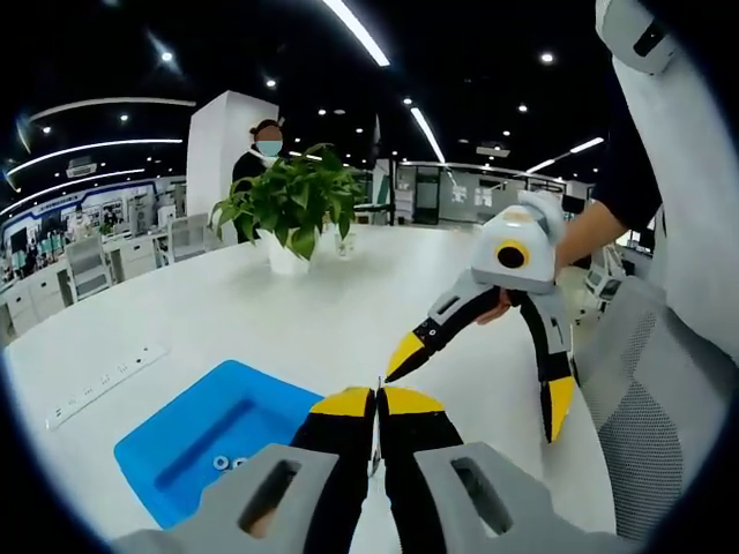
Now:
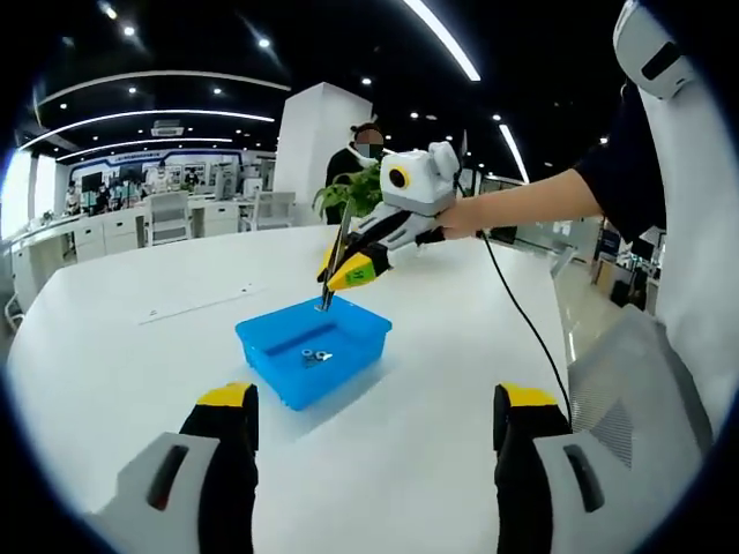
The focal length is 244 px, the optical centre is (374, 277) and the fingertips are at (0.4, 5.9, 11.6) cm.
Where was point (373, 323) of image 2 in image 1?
[297, 399]
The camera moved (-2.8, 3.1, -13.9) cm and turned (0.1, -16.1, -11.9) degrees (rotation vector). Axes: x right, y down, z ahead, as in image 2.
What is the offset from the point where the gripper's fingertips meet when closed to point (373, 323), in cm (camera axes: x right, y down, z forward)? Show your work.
Same point in image 1: (297, 399)
Lens distortion: too large to triangulate
Estimated depth ≈ 33.3 cm
Right of the camera = (x - centre x) × depth / focal length = (373 - 374) × 33.3 / 244 = -0.1 cm
Down from the camera = (y - centre y) × depth / focal length = (323 - 277) × 33.3 / 244 = 6.3 cm
Offset = (right, down, depth) - fingertips = (-0.1, 6.3, 33.3) - (0.4, 5.9, 11.6) = (-0.5, 0.4, 21.7) cm
Between the fingers? no
